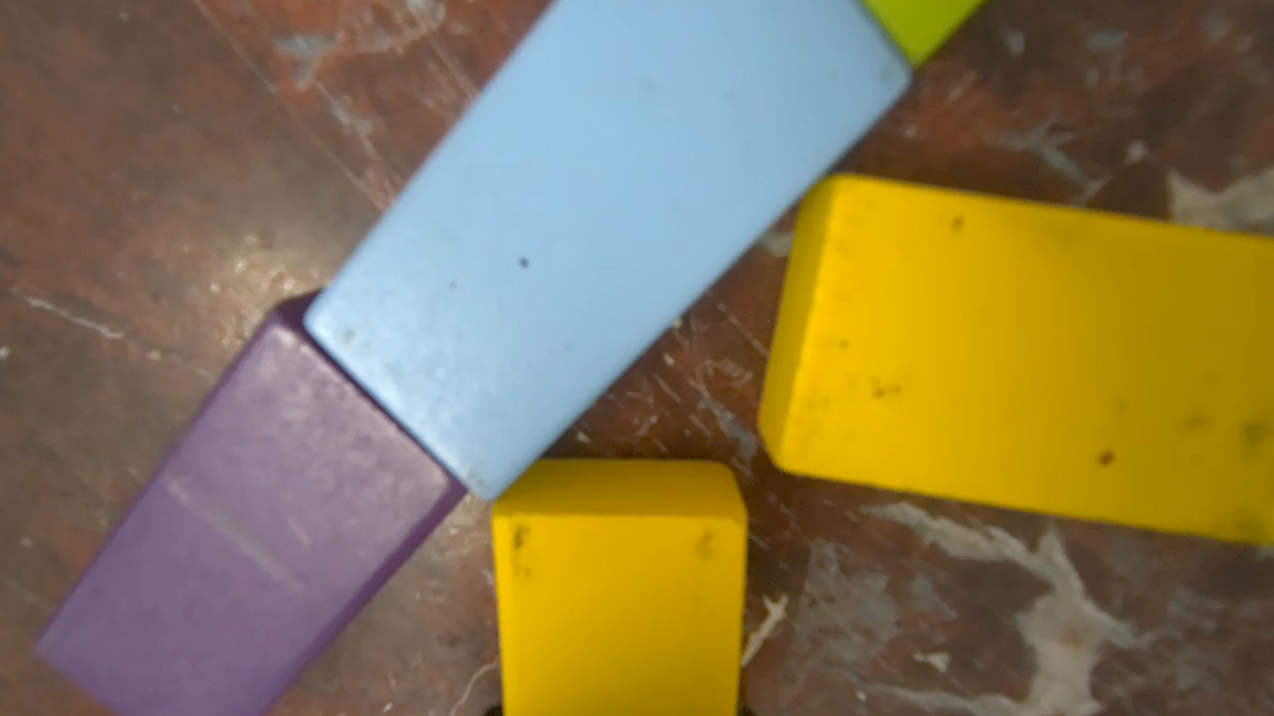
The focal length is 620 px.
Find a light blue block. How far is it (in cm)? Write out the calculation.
Location: (703, 73)
Edge pixels: (502, 69), (717, 277)
Apparent size = sqrt((717 - 502)^2 + (277 - 69)^2) = 299 px
True size: about 2.8 cm
Distance from the camera = focal length * true size / apparent size = 620 * 2.8 / 299 = 5.8 cm
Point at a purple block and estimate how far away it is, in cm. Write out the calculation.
Location: (296, 495)
Edge pixels: (162, 465), (348, 620)
Apparent size = sqrt((348 - 162)^2 + (620 - 465)^2) = 242 px
True size: about 2.8 cm
Distance from the camera = focal length * true size / apparent size = 620 * 2.8 / 242 = 7.2 cm
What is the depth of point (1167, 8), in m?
0.066
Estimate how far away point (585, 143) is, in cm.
6.0
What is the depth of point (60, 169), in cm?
8.0
